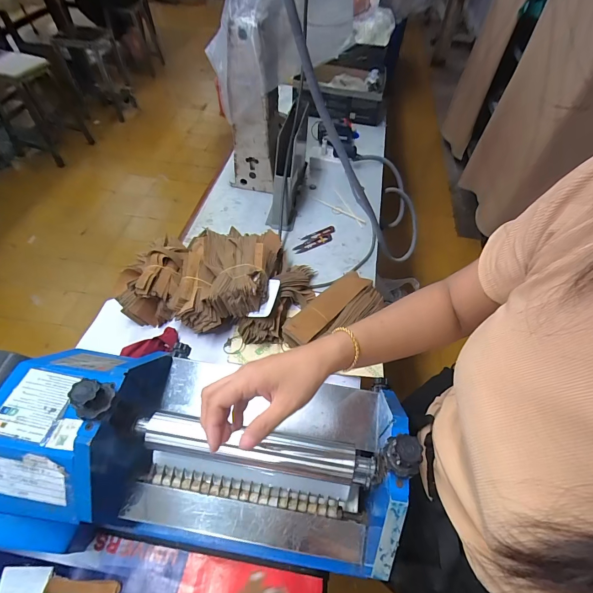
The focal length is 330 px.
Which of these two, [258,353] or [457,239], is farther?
[457,239]

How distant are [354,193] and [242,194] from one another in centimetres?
34.2

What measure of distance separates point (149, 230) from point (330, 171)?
1.28 m

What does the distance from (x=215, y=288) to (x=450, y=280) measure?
0.43 meters

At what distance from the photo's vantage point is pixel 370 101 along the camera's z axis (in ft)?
4.13

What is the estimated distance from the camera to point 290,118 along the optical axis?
0.96 metres

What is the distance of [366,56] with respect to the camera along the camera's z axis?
4.445 ft

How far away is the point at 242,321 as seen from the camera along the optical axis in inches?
26.42

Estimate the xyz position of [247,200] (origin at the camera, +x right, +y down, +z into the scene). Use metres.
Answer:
(-0.140, -0.275, 1.002)

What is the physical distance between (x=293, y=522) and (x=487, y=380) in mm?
324

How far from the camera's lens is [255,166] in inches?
38.11

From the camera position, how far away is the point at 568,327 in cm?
20.8

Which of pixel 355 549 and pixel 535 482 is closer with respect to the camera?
pixel 535 482

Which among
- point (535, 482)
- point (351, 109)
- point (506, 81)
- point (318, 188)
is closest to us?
point (535, 482)

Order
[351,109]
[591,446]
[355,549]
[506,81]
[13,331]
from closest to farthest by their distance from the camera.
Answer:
[591,446] < [355,549] < [351,109] < [13,331] < [506,81]

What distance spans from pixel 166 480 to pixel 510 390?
0.44 meters

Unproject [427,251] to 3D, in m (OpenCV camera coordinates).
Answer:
(0.850, -0.287, 2.139)

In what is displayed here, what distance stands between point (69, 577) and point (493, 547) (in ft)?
1.85

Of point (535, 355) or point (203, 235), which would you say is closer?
point (535, 355)

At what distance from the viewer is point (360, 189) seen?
3.488ft

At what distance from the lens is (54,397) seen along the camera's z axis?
1.364ft

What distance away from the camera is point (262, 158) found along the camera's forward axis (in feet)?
3.11

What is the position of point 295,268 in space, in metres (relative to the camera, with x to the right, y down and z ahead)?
(-0.001, -0.065, 0.810)
